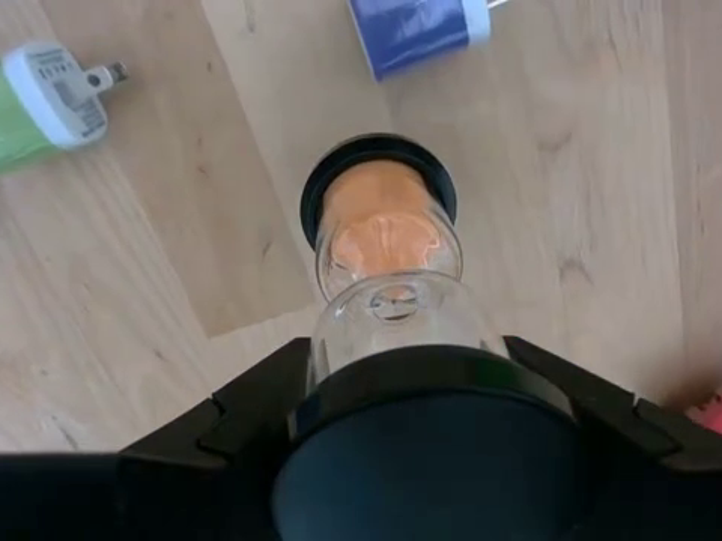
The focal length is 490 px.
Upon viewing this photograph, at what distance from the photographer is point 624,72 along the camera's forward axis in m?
0.165

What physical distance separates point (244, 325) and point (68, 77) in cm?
10.4

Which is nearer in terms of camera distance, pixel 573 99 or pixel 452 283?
pixel 452 283

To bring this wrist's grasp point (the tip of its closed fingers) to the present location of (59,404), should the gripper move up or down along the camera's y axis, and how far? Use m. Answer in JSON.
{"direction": "down", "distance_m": 0.040}

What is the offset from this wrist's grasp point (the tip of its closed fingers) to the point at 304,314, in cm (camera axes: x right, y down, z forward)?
(-3.3, -0.1, 8.7)

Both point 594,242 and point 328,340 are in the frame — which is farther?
point 594,242

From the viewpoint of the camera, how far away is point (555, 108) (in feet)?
0.553

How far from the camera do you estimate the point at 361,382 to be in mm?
64

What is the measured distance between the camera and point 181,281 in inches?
7.41

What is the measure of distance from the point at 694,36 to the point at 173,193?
185mm

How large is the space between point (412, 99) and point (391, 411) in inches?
5.10

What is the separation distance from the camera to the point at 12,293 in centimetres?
18.7

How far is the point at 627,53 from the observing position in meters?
0.162

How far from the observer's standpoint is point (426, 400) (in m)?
0.061

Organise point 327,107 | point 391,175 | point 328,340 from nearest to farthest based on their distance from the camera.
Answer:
1. point 328,340
2. point 391,175
3. point 327,107

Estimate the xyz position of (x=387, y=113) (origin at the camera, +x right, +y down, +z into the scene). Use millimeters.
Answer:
(9, -54, 166)

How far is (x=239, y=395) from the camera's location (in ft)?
0.243

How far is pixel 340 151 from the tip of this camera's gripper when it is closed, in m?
0.063

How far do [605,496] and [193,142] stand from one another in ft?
0.510

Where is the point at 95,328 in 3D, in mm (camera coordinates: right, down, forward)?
(-107, 23, 195)

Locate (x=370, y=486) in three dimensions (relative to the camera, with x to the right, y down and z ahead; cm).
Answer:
(0.1, 2.9, 6.4)

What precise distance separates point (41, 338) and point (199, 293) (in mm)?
70

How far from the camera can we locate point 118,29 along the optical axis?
152 millimetres

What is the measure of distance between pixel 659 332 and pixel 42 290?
0.829 ft

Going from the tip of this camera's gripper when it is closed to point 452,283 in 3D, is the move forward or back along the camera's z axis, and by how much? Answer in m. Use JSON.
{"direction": "back", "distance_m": 0.017}

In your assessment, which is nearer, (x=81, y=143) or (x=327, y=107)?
(x=81, y=143)

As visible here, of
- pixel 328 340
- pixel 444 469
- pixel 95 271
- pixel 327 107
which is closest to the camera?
pixel 444 469
